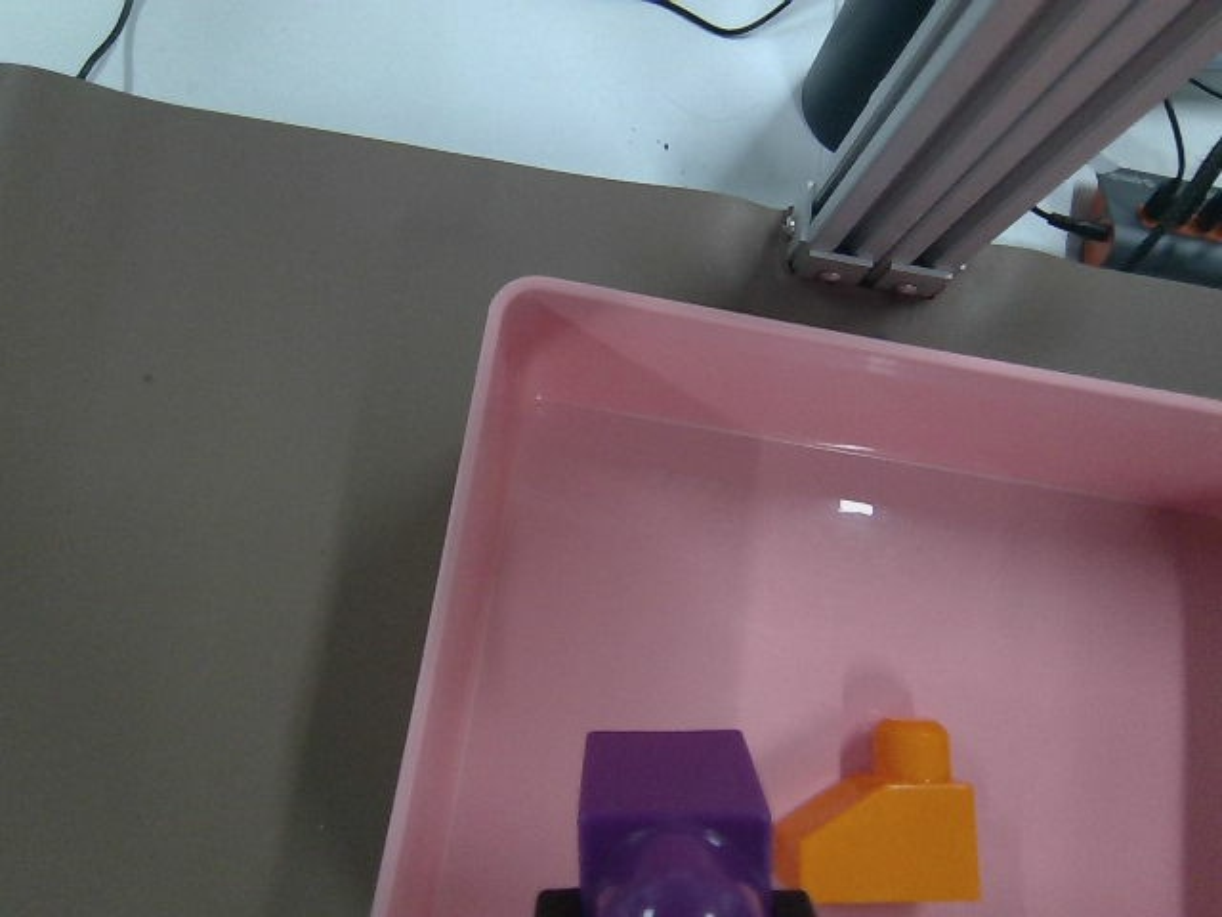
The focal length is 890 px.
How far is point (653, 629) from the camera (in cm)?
34.2
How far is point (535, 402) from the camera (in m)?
0.35
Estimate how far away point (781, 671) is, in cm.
34.4
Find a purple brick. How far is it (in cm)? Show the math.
Pixel: (673, 820)
Opposite edges: (579, 823), (770, 823)
Size in the image = 770 - 579 = 191 px
Physical size ≈ 3.1 cm
Distance from the camera = focal length · physical size / size in the image = 890 · 3.1 / 191 = 14.4 cm
